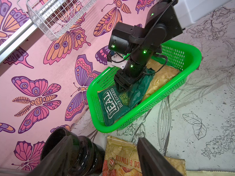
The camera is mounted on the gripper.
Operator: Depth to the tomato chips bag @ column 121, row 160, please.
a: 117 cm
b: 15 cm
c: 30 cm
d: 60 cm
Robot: c
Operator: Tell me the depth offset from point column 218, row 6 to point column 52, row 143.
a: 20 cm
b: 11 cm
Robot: b
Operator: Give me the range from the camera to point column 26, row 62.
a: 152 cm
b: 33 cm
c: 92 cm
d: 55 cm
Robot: b
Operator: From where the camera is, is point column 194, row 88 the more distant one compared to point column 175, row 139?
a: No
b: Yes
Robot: b
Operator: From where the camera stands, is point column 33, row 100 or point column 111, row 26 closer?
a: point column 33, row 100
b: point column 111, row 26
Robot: a
